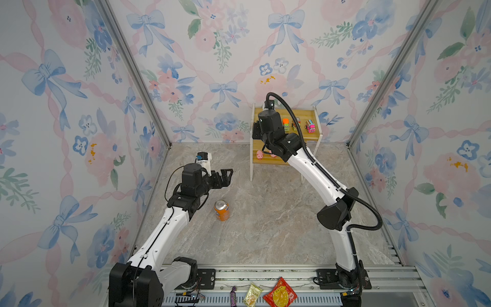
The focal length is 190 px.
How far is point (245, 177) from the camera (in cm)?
107.0
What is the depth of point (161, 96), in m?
1.009
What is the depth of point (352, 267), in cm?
63.8
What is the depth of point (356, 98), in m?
1.030
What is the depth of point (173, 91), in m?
0.992
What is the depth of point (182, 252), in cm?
82.4
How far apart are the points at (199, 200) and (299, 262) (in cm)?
51.7
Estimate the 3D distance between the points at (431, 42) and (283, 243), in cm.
99.1
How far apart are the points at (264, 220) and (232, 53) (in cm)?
78.6
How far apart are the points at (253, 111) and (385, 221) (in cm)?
85.8
